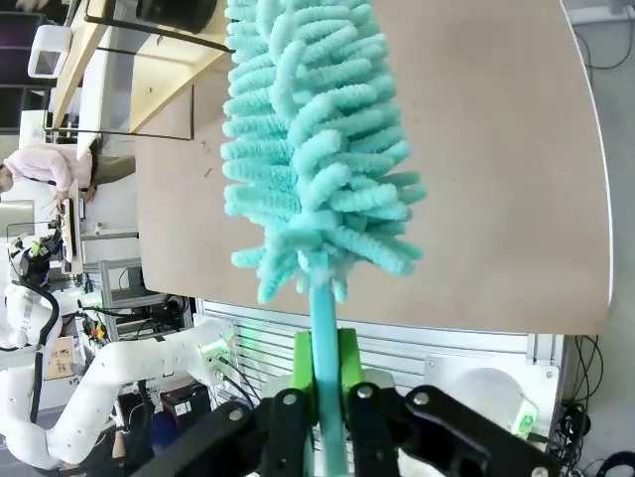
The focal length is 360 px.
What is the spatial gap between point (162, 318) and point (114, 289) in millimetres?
438

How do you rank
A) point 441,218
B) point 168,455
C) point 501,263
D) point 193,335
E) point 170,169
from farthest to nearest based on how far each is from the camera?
point 193,335 → point 170,169 → point 441,218 → point 501,263 → point 168,455

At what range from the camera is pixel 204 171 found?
0.77 metres

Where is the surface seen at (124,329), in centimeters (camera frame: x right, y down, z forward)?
(-136.3, 59.5, 222.7)

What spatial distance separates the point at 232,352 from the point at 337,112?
38.39 inches

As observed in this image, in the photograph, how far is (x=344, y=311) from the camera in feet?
1.75

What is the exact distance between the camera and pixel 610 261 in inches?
11.33

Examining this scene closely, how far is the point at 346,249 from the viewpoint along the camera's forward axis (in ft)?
0.38

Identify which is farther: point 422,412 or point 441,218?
point 441,218

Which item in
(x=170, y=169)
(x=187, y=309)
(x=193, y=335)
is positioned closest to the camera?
(x=170, y=169)

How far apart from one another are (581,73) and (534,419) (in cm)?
48.3

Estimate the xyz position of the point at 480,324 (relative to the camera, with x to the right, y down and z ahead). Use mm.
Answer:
(197, 96, 395)

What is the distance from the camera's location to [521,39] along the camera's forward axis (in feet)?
1.05

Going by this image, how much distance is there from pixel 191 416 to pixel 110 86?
205.1 centimetres

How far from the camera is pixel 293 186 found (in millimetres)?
119

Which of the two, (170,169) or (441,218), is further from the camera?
(170,169)

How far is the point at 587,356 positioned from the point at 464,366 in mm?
910

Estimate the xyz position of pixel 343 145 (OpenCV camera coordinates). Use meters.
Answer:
(0.009, -0.032, 0.113)

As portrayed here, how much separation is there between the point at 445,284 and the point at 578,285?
16.6cm

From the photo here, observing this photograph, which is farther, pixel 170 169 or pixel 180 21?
pixel 170 169

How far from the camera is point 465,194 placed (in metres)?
0.40

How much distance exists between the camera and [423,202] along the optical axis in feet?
1.43

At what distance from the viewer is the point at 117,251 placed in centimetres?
308.4
